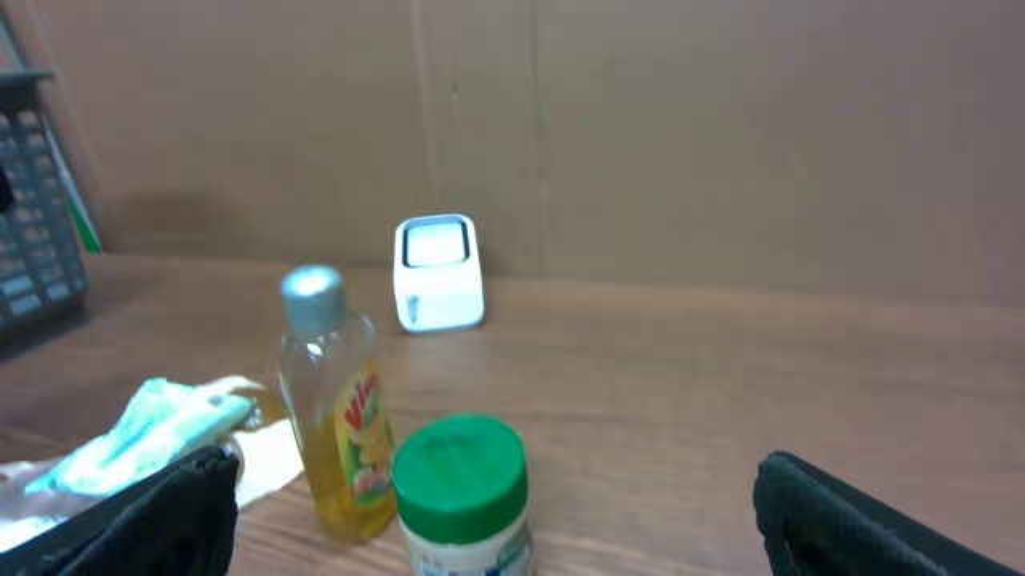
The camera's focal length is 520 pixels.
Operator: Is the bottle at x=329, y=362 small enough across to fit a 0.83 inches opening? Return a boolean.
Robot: false
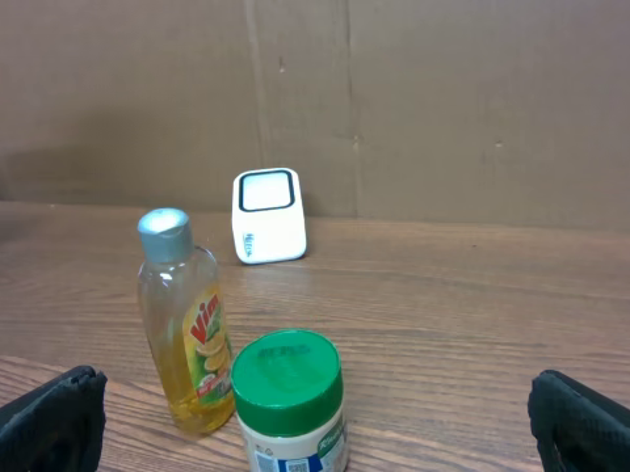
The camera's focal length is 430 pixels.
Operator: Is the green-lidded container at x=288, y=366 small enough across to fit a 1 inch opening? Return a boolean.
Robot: false
